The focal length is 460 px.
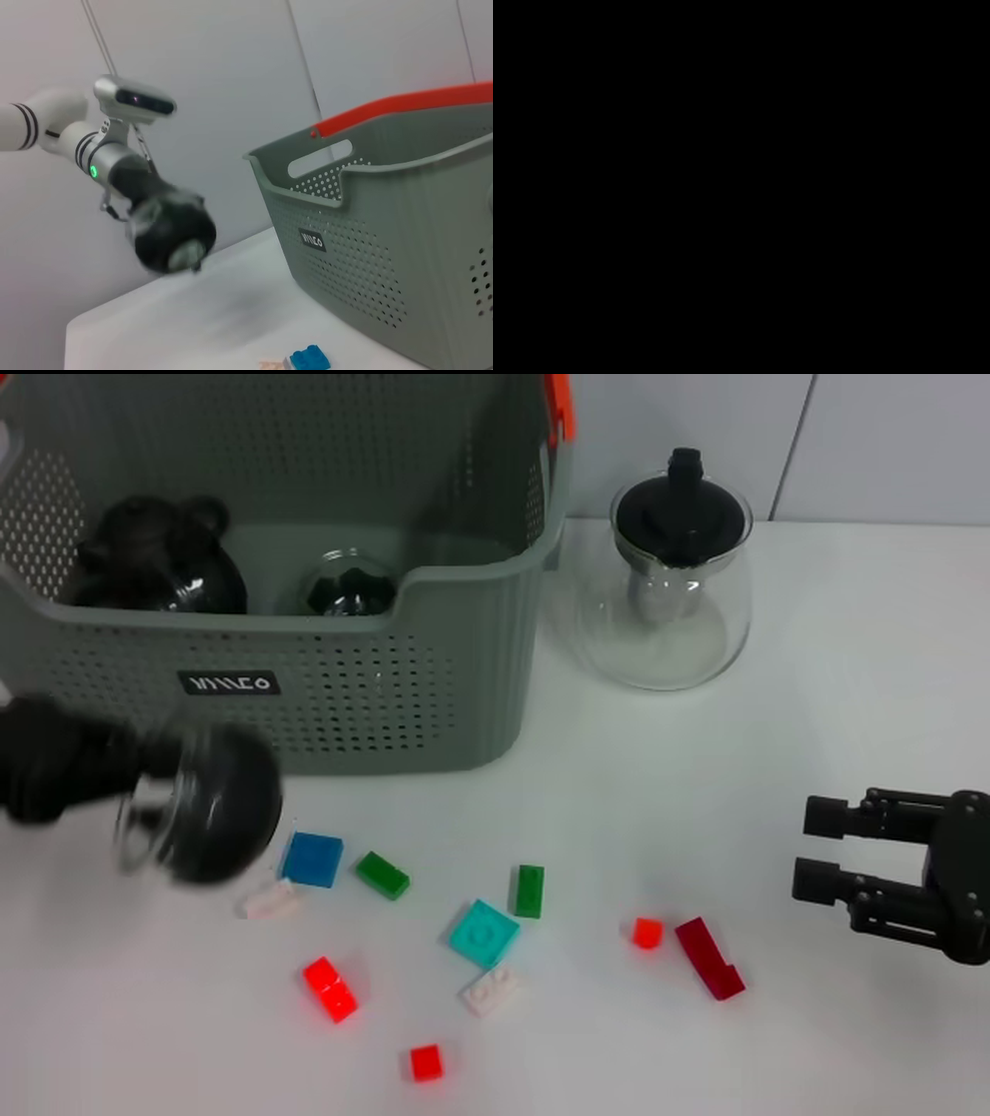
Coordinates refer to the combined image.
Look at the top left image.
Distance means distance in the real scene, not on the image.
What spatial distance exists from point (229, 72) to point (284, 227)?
0.409 metres

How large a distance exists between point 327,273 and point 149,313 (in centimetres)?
36.2

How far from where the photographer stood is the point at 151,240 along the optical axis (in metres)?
0.439

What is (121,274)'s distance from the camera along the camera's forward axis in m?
0.886

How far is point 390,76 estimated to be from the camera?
28.88 inches

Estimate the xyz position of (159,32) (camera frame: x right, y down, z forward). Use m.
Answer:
(-0.164, -0.273, 0.836)

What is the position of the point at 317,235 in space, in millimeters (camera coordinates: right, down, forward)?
(70, 53, 496)

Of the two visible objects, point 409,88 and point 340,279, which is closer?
point 340,279

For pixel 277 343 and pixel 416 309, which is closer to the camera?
pixel 416 309

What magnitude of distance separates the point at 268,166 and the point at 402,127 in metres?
0.207

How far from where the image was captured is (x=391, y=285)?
1.317 ft

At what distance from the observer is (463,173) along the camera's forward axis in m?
0.335

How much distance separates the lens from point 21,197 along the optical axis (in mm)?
817

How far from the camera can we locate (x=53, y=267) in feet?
2.787

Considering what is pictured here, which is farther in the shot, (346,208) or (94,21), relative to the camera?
(94,21)

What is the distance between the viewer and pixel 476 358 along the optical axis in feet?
1.254

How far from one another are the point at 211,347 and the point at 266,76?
531mm

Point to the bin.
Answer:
(400, 240)
